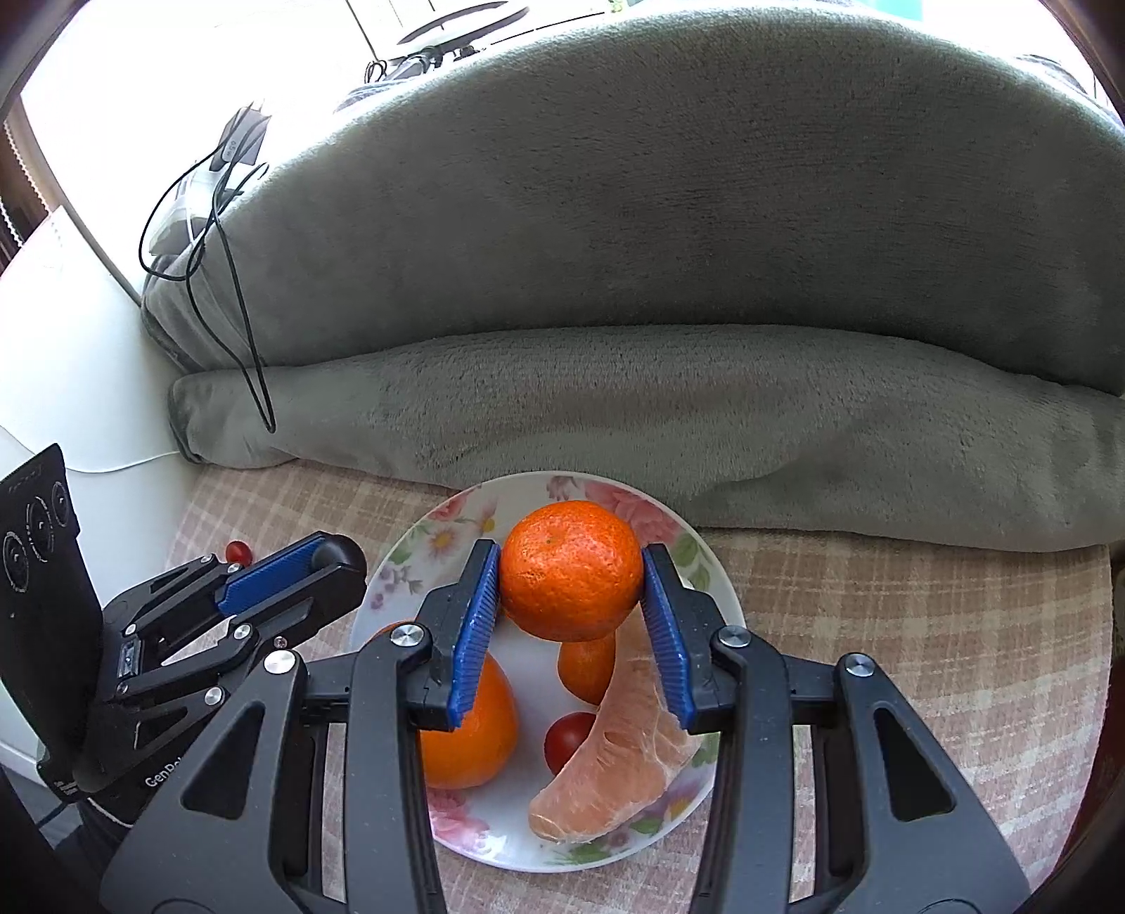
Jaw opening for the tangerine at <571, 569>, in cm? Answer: 3.7
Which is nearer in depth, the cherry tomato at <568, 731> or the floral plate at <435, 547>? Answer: cherry tomato
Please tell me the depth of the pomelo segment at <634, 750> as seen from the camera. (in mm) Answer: 112
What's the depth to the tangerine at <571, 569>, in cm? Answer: 10.1
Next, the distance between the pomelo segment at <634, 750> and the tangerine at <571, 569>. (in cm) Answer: 7.2
